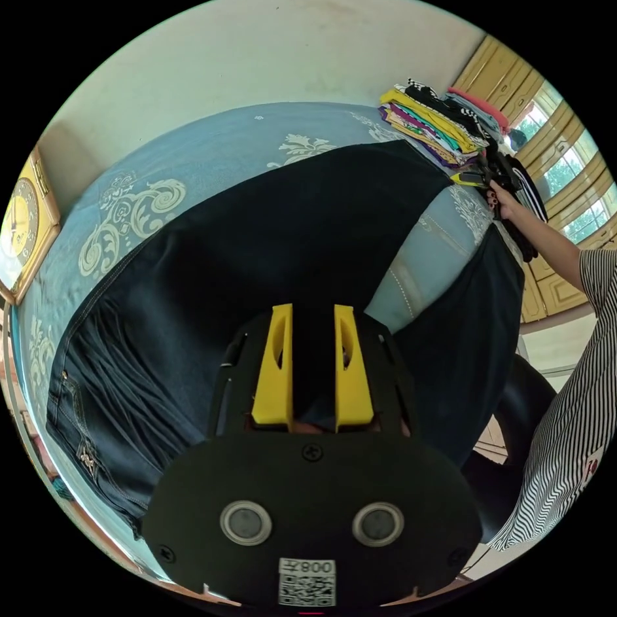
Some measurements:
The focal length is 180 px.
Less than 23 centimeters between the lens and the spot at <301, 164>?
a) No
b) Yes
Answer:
a
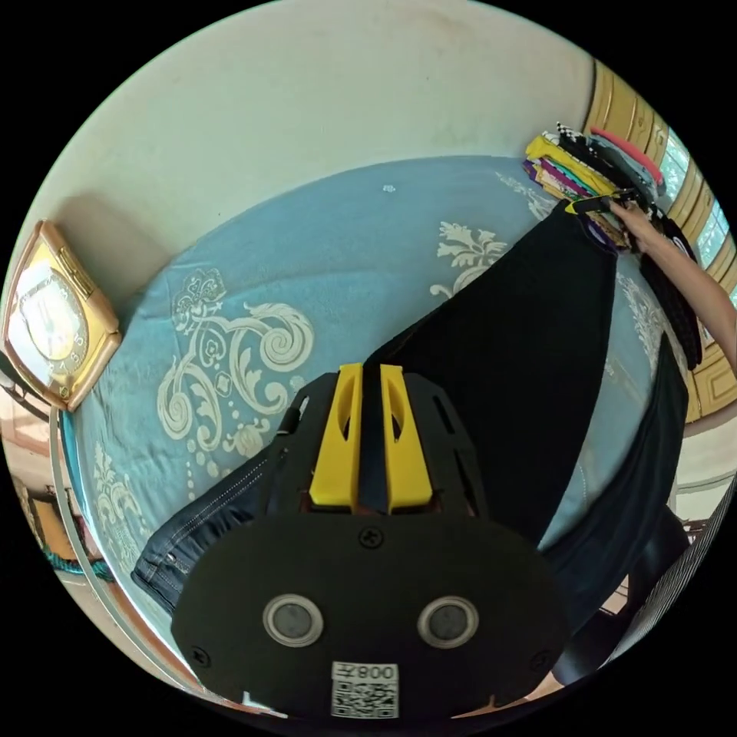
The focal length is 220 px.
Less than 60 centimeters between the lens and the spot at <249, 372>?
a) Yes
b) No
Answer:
a
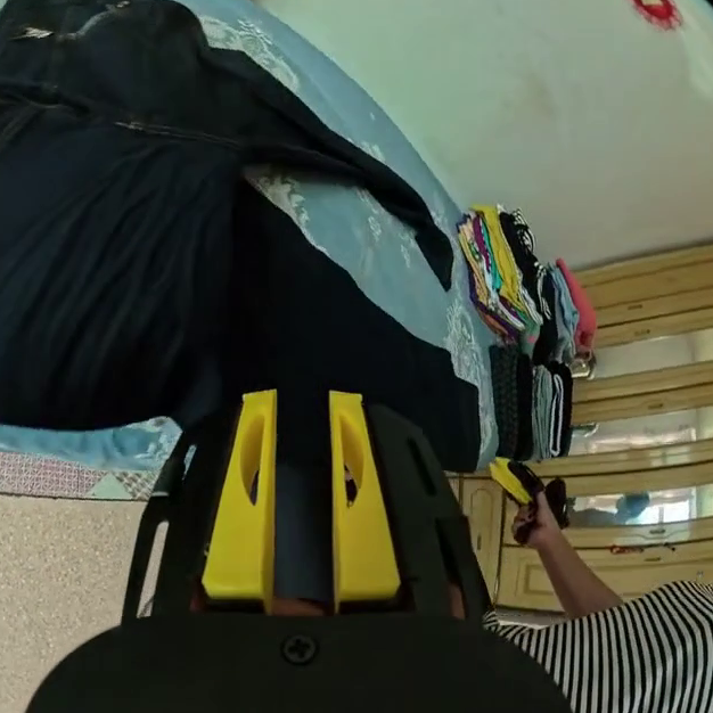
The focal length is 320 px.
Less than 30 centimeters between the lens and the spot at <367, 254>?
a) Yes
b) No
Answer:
b
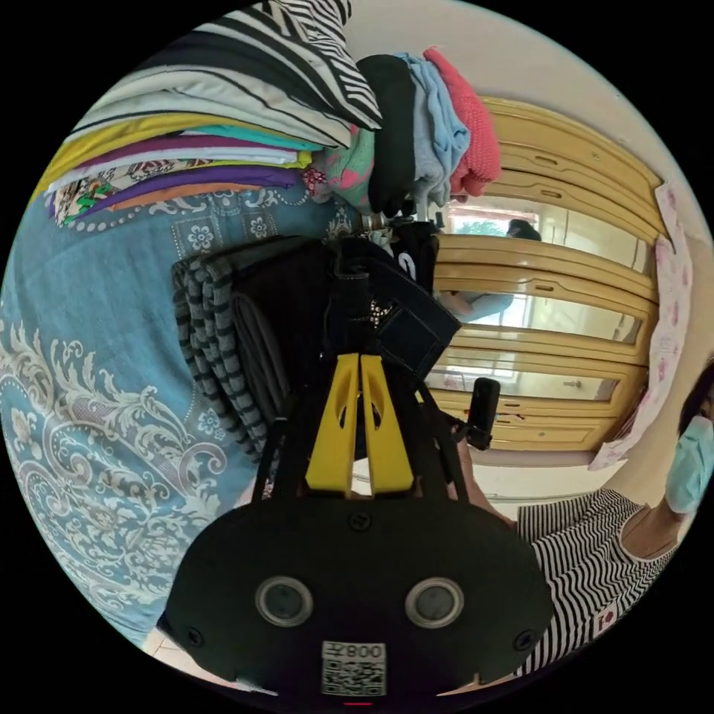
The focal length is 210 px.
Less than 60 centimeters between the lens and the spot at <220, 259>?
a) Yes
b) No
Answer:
a
